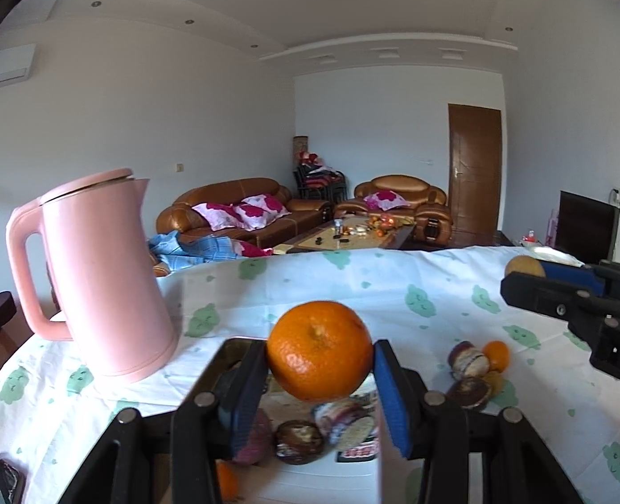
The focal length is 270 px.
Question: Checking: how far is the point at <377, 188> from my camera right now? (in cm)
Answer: 383.2cm

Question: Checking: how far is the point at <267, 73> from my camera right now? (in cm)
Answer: 360.7cm

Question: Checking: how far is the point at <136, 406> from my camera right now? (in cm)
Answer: 20.7cm

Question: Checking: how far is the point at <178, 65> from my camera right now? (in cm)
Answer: 224.4cm

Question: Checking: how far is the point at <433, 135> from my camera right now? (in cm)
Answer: 365.1cm

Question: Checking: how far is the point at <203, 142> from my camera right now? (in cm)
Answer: 281.6cm

